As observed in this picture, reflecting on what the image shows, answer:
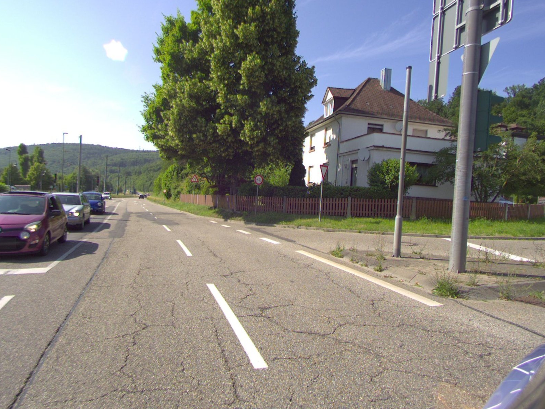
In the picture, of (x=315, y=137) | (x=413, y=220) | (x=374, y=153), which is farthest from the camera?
(x=315, y=137)

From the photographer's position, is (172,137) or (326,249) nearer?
(326,249)

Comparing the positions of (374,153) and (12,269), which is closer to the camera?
(12,269)

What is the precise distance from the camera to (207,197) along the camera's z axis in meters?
28.4

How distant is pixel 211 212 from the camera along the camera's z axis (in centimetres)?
2356

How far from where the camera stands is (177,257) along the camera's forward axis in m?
8.14

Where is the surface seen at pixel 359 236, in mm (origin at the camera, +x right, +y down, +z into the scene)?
(3333, 1184, 13319)

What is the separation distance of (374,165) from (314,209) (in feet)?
13.4

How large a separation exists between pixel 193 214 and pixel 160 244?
1608 cm

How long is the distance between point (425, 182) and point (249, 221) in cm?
1271

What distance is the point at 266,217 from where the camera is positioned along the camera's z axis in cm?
1816

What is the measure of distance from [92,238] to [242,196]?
1101 cm

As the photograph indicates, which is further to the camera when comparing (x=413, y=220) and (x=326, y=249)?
(x=413, y=220)

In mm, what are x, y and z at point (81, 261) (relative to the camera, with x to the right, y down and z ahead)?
(-4187, 1207, 7189)

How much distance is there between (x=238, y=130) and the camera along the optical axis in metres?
18.8

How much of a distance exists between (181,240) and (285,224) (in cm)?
695

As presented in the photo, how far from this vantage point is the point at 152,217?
2136 cm

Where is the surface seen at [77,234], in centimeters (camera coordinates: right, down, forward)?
(-701, 104, 1179)

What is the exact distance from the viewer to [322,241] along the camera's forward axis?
1176 cm

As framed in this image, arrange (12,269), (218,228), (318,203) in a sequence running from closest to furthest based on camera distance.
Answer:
(12,269)
(218,228)
(318,203)

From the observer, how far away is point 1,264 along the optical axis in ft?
21.5

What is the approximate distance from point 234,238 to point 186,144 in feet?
29.8

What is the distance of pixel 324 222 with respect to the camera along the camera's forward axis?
16.5 meters
